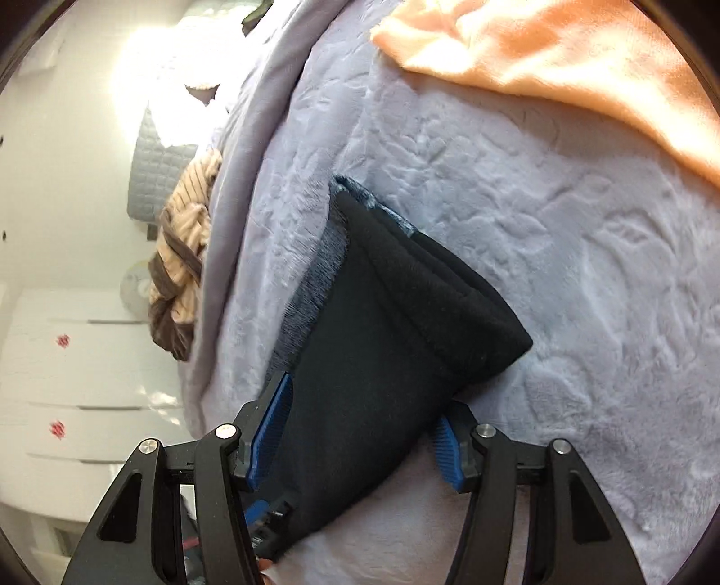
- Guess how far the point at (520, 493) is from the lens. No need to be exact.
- ~8 cm
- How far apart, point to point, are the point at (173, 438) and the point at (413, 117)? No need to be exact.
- ~199 cm
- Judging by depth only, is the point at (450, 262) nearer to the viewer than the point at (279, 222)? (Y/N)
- Y
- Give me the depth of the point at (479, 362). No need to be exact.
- ~9 cm
